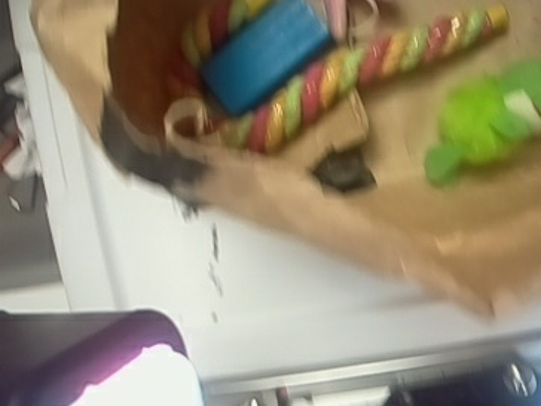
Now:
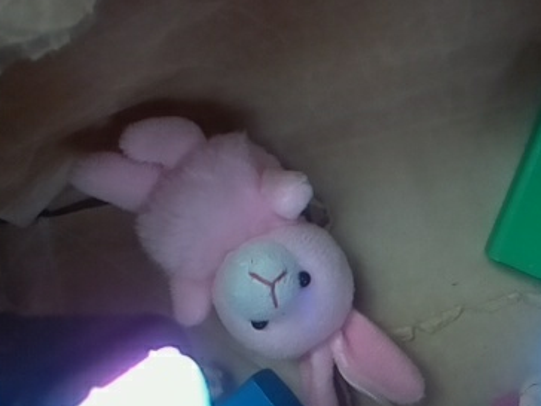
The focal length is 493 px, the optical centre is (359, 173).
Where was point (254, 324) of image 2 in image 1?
out of view
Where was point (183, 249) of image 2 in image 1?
out of view
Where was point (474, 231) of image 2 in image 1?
out of view
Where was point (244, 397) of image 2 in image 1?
out of view
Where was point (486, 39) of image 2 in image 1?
out of view
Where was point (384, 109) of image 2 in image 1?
out of view
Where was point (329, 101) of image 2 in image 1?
out of view
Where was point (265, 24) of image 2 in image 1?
out of view
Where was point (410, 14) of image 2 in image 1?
out of view
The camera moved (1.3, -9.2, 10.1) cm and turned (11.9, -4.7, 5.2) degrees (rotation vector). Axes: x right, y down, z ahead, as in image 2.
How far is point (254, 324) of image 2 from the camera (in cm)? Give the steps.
Match in image 1: out of view, so can't triangulate
Depth ≈ 11.5 cm
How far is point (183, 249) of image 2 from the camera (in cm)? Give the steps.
Match in image 1: out of view, so can't triangulate
Depth ≈ 12.2 cm
